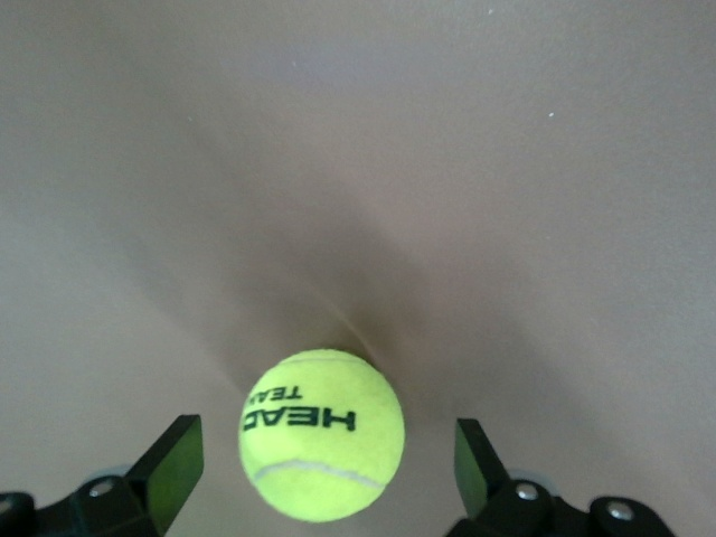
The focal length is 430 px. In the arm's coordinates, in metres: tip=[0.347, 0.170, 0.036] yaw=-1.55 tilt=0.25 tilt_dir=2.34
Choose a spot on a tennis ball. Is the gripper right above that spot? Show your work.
Tennis ball: at (321, 430)
Spot straight below the gripper: (331, 427)
Gap right in the image ~ 0.000 m
Gap up in the image ~ 0.011 m
Image right, in the arm's axes = (cos(yaw), sin(yaw)) = (cos(-1.55), sin(-1.55)) = (0.021, -1.000)
Image up, in the arm's axes = (-sin(yaw), cos(yaw)) = (1.000, 0.021)
Move = gap right * image right + gap up * image up = 0.000 * (0.021, -1.000) + 0.011 * (1.000, 0.021) = (0.011, 0.000) m
New position = tip + move = (0.347, 0.170) + (0.011, 0.000) = (0.358, 0.170) m
Distance to move = sqrt(0.011**2 + 0.000**2) = 0.011 m
Lined up (within 0.02 m)? 0.011 < 0.02, so yes
